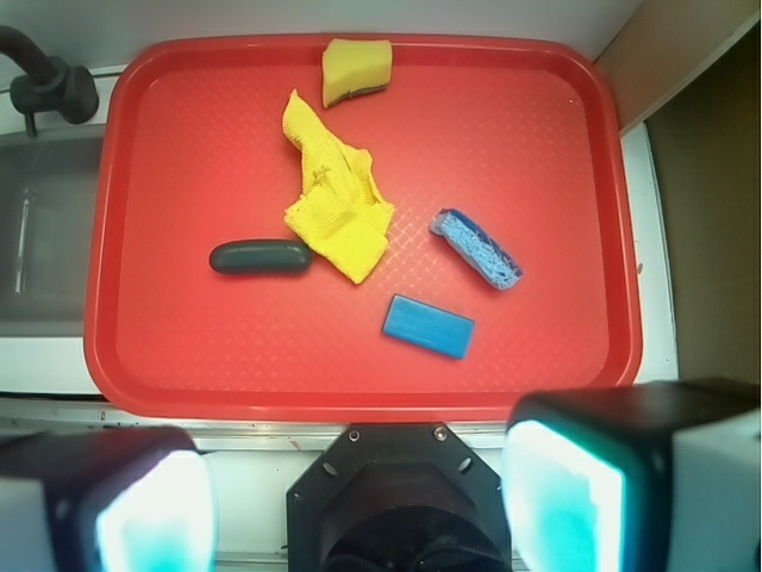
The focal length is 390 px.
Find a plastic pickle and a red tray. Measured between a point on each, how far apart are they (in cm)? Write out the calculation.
Plastic pickle: pixel (262, 256), depth ≈ 27.7 cm
Red tray: pixel (213, 358), depth ≈ 28.5 cm
Gap across the image ≈ 8.2 cm
Depth gap = 28.5 − 27.7 = 0.8 cm
Total distance = √(gap across the image² + depth gap²) = √(8.2² + 0.8²) = 8.2 cm
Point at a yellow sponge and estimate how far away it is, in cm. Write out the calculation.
Pixel: (355, 69)
Edges: (323, 73), (391, 73)
Apparent span = 391 − 323 = 68 px
Physical span ≈ 5.3 cm
Distance = focal length × physical span / apparent span = 390 × 5.3 / 68 = 30.4 cm
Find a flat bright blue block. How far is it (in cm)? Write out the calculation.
Pixel: (429, 325)
Edges: (387, 313), (470, 341)
Apparent span = √((470 − 387)² + (341 − 313)²) = 88 px
Physical span ≈ 6.3 cm
Distance = focal length × physical span / apparent span = 390 × 6.3 / 88 = 27.9 cm
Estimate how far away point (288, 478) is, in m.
0.277
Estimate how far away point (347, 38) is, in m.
0.307
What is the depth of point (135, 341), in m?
0.284
